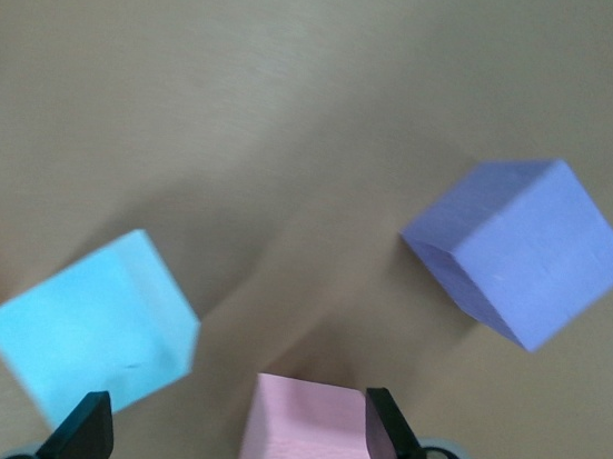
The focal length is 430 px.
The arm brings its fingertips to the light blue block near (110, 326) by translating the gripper five centimetres to the left, two centimetres up and one centimetre forward.
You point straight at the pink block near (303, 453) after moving three centimetres to the right and three centimetres down.
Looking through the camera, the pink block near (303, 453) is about eighteen centimetres away.
